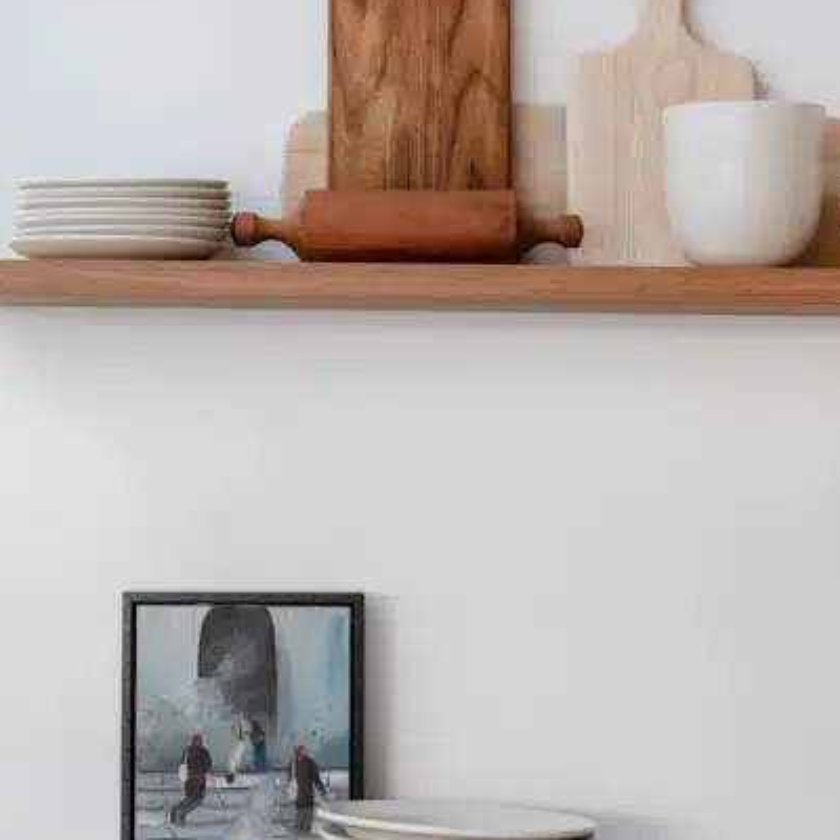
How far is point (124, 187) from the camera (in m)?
1.975
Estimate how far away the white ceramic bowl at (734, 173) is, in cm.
199.8
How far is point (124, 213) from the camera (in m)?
1.979
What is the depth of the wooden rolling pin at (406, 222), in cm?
203.5
